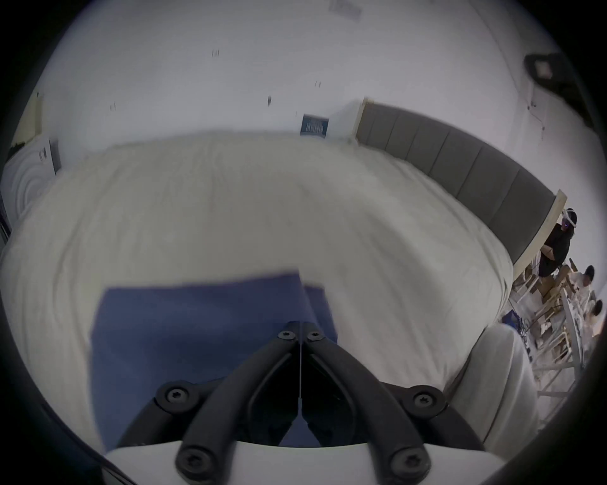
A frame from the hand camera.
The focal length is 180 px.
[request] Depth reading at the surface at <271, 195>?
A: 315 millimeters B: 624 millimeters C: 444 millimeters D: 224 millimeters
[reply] A
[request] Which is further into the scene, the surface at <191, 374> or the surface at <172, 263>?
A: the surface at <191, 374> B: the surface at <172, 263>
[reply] B
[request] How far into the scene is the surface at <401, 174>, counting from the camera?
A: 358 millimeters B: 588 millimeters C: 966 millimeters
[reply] B
